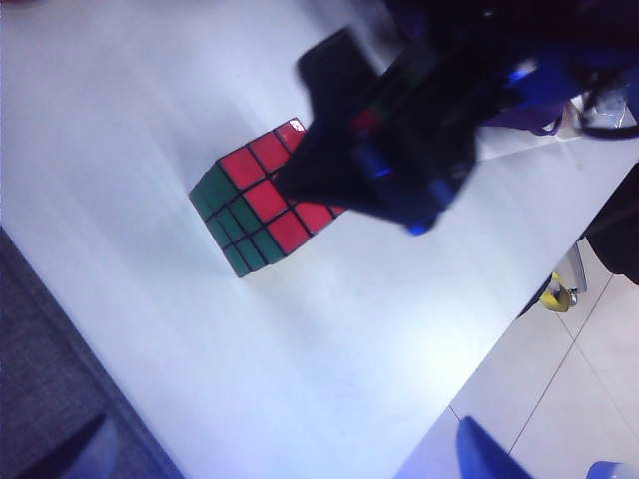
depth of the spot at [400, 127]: 11.1 cm
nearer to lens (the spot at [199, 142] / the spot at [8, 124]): the spot at [8, 124]
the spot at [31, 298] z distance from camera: 19.4 cm
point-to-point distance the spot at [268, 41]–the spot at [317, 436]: 26.4 cm
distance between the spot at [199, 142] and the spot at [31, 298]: 12.6 cm
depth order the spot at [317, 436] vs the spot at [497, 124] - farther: the spot at [497, 124]
